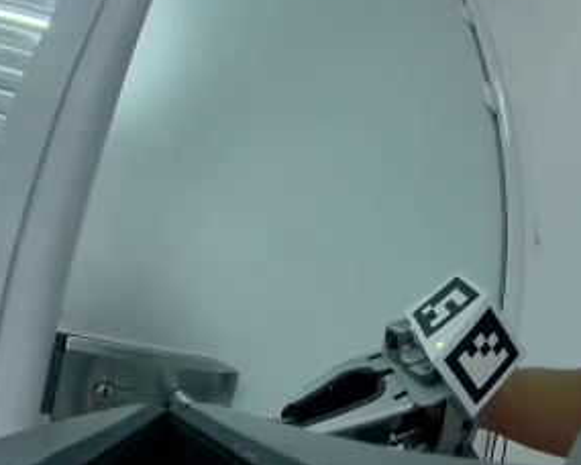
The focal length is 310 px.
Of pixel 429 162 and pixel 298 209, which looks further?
pixel 429 162

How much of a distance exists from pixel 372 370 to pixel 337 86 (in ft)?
1.14

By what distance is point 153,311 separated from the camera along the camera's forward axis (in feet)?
0.82

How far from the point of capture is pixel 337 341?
0.39 meters

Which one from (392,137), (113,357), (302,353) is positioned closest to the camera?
(113,357)

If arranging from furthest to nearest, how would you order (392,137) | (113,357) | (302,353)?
1. (392,137)
2. (302,353)
3. (113,357)

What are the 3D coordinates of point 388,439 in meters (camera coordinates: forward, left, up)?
(0.232, -0.090, -0.159)

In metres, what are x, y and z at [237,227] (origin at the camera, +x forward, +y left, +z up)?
(0.310, 0.052, 0.005)

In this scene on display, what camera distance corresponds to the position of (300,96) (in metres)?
0.39

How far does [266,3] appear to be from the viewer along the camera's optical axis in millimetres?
372

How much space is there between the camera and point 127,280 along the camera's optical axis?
236 millimetres

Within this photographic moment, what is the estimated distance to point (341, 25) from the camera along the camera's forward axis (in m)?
0.46

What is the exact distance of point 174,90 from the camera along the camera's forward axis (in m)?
0.28

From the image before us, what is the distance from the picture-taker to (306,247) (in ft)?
1.20

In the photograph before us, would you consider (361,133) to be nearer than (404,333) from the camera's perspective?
No

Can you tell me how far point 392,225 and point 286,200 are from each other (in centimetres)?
19.0

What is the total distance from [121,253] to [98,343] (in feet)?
0.27

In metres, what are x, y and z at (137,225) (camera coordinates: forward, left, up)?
(0.245, 0.130, 0.008)

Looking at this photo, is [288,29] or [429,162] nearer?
[288,29]

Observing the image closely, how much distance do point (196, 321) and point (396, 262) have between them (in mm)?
310

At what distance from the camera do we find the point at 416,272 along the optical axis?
505 mm

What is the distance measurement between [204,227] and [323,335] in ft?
0.65

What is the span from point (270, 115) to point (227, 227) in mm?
144
